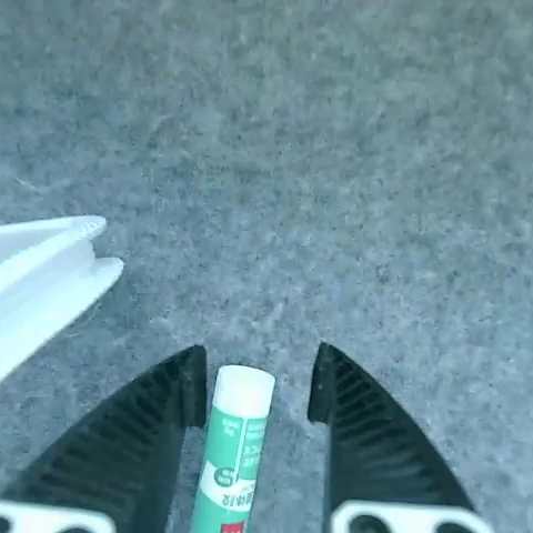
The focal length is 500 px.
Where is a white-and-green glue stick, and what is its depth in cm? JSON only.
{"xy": [232, 455], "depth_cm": 16.5}
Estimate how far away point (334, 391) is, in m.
0.111
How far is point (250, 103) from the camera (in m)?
0.181
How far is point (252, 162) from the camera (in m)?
0.181
